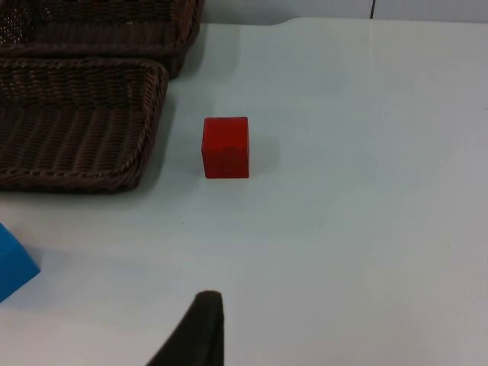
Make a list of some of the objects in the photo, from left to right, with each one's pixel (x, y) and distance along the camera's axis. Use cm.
- brown wicker basket: [83, 125], 56.7 cm
- brown wicker basket: [163, 31], 68.7 cm
- red cube: [225, 149], 48.3 cm

